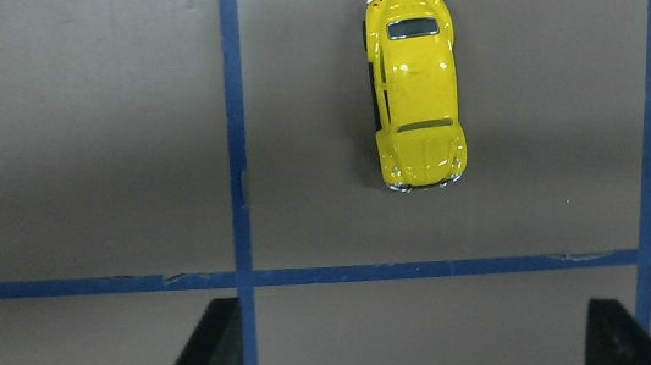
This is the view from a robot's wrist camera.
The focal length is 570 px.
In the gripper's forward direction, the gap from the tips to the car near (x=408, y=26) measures 5.0 in.
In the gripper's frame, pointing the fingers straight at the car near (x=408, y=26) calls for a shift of 0.4 in to the right and 3.4 in up.
